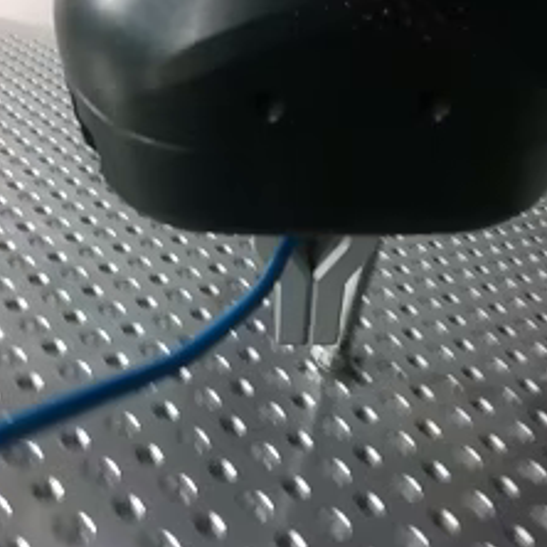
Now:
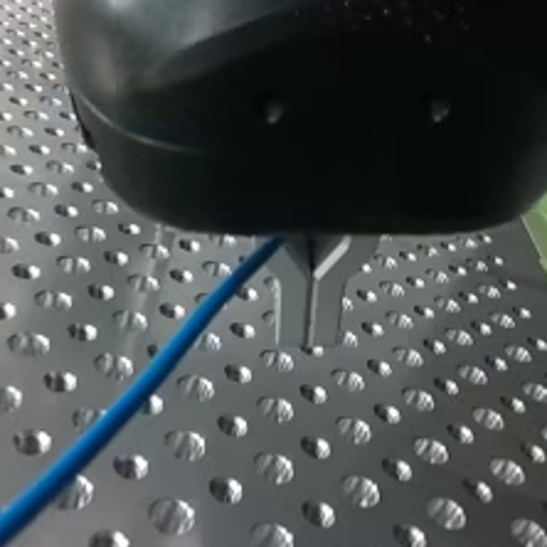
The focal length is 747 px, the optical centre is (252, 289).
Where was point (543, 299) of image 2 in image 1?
out of view
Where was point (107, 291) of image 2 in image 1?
[301, 545]
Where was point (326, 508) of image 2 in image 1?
out of view
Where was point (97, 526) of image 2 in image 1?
out of view
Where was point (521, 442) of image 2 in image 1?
out of view
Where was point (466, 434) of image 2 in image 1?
out of view
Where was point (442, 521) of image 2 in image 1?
out of view
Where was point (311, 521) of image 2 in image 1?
out of view
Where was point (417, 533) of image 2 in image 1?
out of view
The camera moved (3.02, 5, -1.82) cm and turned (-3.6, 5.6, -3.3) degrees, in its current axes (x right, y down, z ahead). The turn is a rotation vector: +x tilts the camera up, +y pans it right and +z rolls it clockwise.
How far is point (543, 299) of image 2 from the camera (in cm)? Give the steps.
In image 1: out of view, so can't triangulate
Estimated depth: about 28.3 cm
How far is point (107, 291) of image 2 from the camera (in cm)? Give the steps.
In image 1: (301, 545)
Lens distortion: small
With the camera's turn undone = (301, 545) rotated by (3.6, -5.6, 3.3) degrees = (215, 494)
Disparity in y = 494 - 291 = 203 px
Pixels from centre = 494 - 289 = 205 px
Depth = (focal length * move down - pixels from centre * move ahead) / disparity = (747 * 5 - 205 * (-1.82)) / 203 = (3735 - (-373.1)) / 203 = 4108.1 / 203 = 20.2 cm
